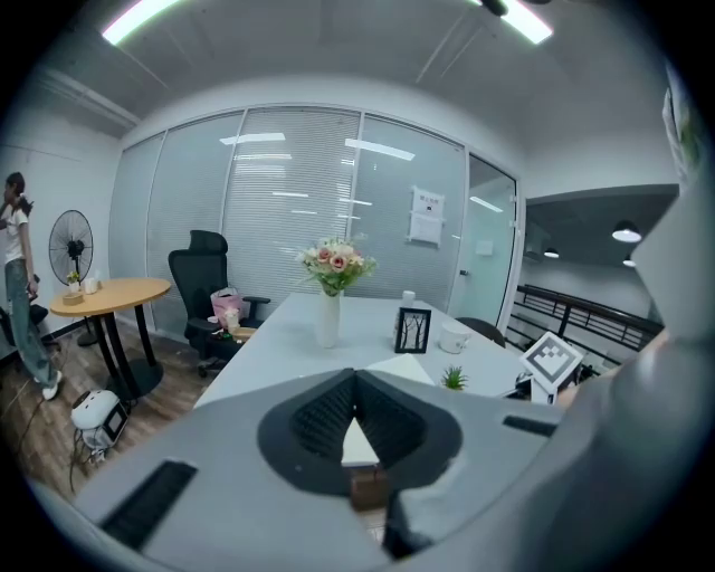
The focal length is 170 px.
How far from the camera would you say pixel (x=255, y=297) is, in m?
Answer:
1.274
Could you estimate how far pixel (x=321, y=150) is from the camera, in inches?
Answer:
46.0
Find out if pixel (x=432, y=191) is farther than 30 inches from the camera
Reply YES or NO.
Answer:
YES.
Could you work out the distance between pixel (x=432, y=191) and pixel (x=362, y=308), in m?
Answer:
1.283
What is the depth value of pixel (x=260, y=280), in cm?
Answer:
129.8
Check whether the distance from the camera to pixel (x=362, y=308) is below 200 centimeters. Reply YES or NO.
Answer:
YES.
